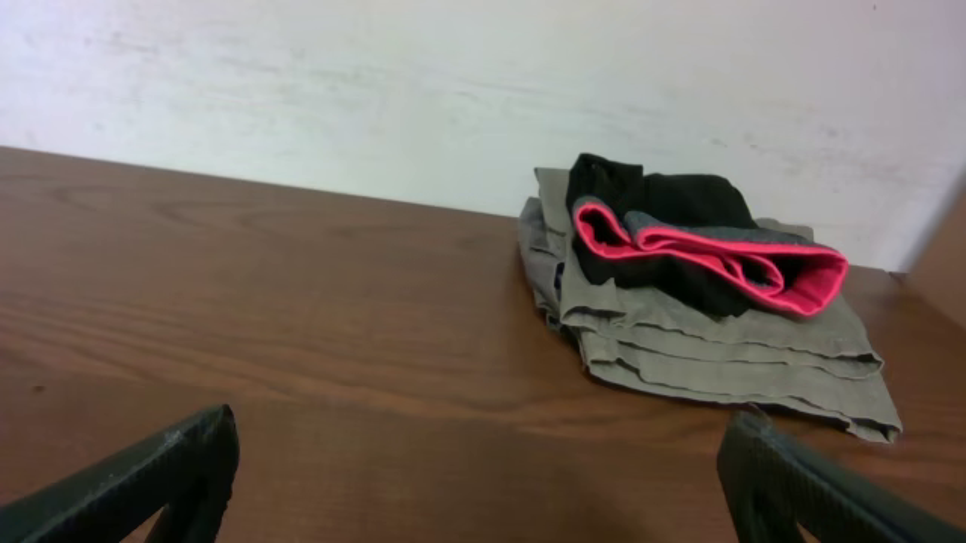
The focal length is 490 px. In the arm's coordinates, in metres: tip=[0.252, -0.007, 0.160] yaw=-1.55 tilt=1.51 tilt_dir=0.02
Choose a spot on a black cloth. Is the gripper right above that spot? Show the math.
Black cloth: at (689, 201)
Where the gripper would land: below the picture
Gap right in the picture ≈ 0.197 m
Gap up in the picture ≈ 0.363 m
Picture right, in the arm's axes = (cos(yaw), sin(yaw)) = (cos(-1.55), sin(-1.55)) = (0.021, -1.000)
Picture up, in the arm's axes = (-sin(yaw), cos(yaw)) = (1.000, 0.021)
Move = gap right * picture right + gap up * picture up = 0.197 * (0.021, -1.000) + 0.363 * (1.000, 0.021) = (0.367, -0.189) m
Goal = tip + move = (0.252, -0.007) + (0.367, -0.189) = (0.619, -0.196) m
Length of the move = sqrt(0.367^2 + (-0.189)^2) = 0.413 m
Lined up (within 0.02 m)? 0.413 >= 0.02, so no
